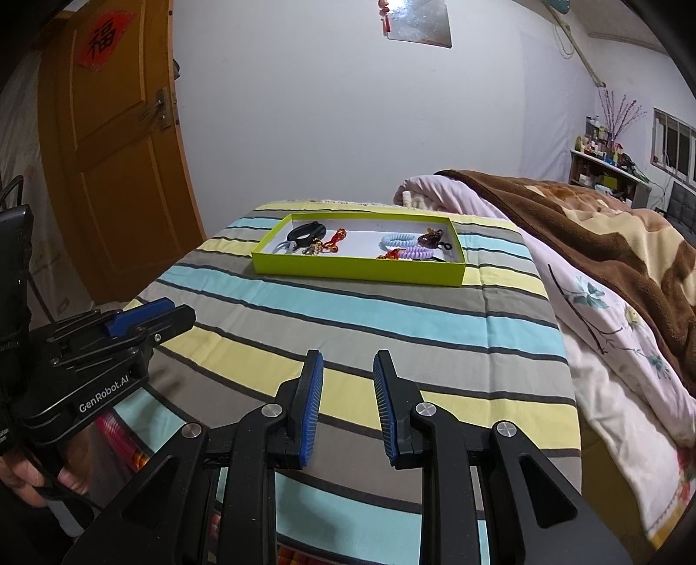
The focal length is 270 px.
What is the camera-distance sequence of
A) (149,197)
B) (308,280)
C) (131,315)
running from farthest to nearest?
(149,197), (308,280), (131,315)

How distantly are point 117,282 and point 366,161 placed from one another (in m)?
1.60

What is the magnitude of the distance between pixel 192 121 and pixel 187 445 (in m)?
1.52

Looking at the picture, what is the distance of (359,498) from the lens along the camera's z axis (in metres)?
0.14

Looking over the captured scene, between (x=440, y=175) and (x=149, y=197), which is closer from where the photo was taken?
(x=440, y=175)

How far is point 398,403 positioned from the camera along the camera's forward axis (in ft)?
0.27

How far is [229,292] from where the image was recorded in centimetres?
33.2

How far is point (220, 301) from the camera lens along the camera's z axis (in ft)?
1.04

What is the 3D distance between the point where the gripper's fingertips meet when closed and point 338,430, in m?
0.09

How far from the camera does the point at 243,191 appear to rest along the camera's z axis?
1.30 m

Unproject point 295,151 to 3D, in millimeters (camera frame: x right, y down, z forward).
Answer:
(-260, -725, 1228)

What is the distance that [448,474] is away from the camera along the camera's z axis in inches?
2.00

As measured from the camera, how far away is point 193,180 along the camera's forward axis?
3.928ft

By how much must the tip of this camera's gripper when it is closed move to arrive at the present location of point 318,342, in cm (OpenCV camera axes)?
(-2.8, 1.3, 12.7)

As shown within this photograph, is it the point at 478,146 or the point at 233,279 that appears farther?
the point at 478,146

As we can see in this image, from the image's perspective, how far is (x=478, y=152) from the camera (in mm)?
1362

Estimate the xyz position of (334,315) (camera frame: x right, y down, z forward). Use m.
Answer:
(-0.013, 0.025, 0.287)

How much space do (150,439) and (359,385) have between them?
19.6 cm

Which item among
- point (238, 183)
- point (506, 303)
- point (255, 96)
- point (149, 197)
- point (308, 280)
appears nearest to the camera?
point (506, 303)

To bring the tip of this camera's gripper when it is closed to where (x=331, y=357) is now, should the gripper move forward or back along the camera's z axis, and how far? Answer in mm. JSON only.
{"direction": "forward", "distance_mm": 112}

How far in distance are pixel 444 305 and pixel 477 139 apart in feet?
5.14

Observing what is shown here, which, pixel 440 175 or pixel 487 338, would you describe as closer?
pixel 487 338

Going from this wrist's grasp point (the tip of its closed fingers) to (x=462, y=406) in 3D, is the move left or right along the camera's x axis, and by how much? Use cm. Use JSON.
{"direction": "right", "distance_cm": 9.3}

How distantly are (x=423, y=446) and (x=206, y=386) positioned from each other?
0.711 ft

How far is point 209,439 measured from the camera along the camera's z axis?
6.7cm

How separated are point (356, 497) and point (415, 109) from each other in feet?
5.17

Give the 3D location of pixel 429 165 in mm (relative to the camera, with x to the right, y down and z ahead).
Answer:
(482, -733, 1382)
